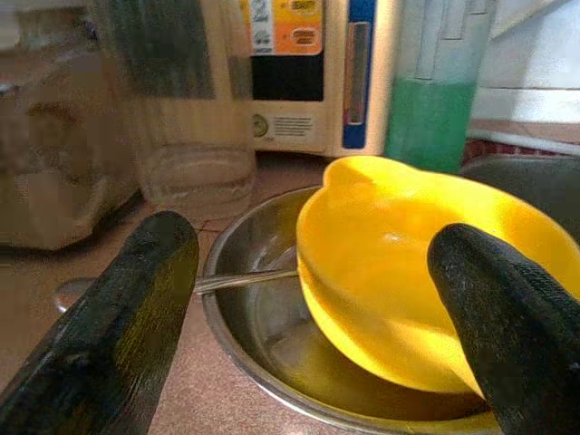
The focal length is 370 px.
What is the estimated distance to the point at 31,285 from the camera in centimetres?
21.2

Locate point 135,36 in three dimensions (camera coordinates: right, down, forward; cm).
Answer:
(-9.1, -10.3, 20.8)

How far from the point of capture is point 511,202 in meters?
0.172

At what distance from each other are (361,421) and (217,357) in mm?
75

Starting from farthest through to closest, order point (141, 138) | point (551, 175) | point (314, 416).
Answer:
point (551, 175), point (141, 138), point (314, 416)

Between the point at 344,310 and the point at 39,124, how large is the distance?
182 millimetres

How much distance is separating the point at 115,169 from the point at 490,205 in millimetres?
223

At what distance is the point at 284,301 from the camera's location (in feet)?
0.610

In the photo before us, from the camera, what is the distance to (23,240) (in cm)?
21.9

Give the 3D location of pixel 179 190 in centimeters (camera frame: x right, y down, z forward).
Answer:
(-8.1, -1.9, 26.0)

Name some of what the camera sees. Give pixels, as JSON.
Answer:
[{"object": "yellow bowl", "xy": [408, 263]}, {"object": "steel dish", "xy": [264, 363]}]

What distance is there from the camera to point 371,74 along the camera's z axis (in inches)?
10.27

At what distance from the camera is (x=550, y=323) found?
0.062 meters

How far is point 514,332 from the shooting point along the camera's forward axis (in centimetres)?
6.7

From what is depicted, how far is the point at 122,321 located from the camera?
2.44 inches

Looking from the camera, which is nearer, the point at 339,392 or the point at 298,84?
the point at 339,392

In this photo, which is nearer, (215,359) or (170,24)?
(215,359)

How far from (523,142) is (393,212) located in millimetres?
247
